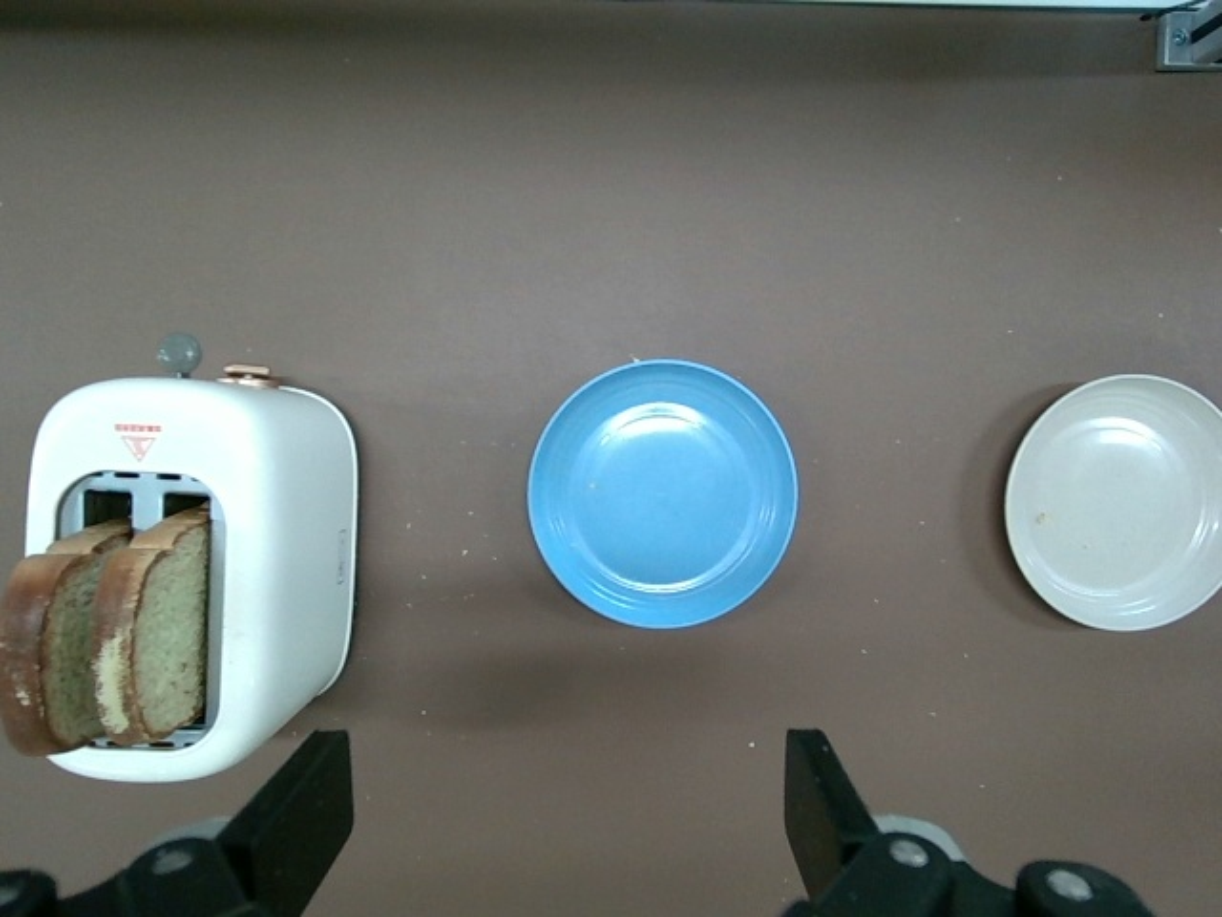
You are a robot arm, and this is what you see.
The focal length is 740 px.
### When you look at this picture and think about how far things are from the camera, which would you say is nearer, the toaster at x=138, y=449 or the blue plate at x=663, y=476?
The toaster

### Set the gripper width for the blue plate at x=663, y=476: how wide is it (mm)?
Approx. 197 mm

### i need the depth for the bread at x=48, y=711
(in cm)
Approx. 33.9 cm

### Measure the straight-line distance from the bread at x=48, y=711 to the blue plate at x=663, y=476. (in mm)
Approx. 387 mm

